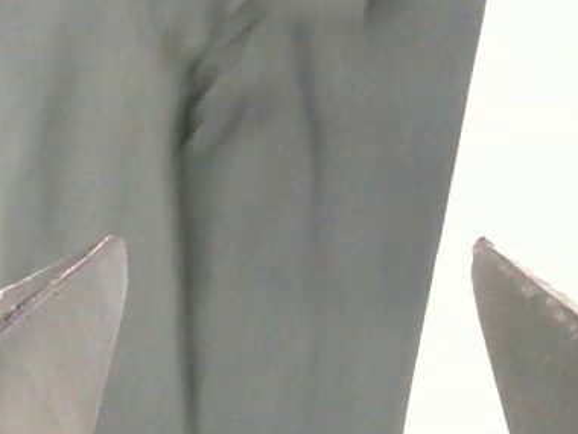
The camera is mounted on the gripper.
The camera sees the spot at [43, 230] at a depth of 305 millimetres.
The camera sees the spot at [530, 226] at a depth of 241 millimetres.
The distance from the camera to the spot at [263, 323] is 287 millimetres.
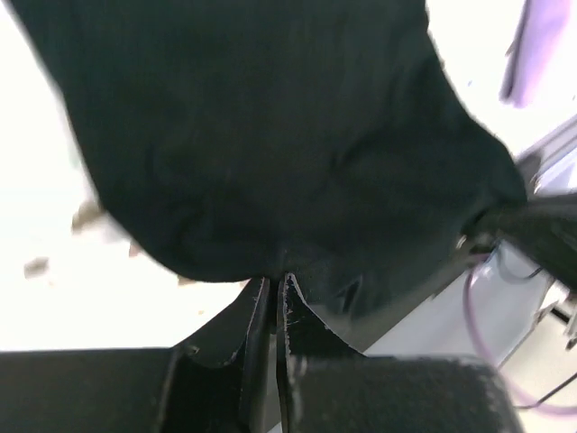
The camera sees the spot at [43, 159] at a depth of 145 millimetres.
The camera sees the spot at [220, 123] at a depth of 184 millimetres.
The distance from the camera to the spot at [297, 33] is 190 millimetres.
